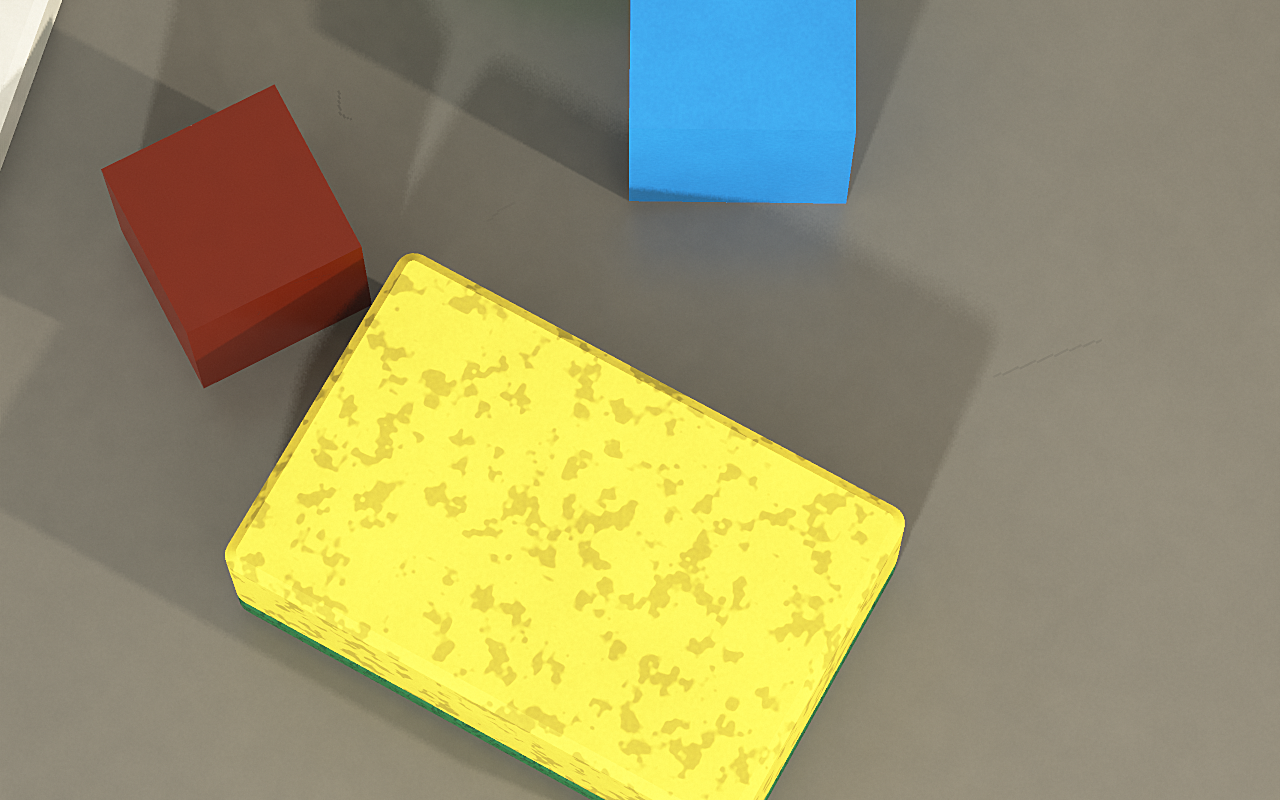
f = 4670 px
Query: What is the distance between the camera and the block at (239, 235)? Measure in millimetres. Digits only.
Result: 809
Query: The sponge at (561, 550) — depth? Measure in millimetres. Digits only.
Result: 795
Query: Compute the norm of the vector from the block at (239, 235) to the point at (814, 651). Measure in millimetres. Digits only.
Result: 123
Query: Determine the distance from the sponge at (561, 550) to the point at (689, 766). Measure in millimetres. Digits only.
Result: 43
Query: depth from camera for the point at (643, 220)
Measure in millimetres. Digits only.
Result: 846
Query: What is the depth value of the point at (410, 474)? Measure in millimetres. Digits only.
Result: 799
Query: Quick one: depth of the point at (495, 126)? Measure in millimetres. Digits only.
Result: 851
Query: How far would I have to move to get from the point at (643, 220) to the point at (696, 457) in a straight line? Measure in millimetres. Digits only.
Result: 63
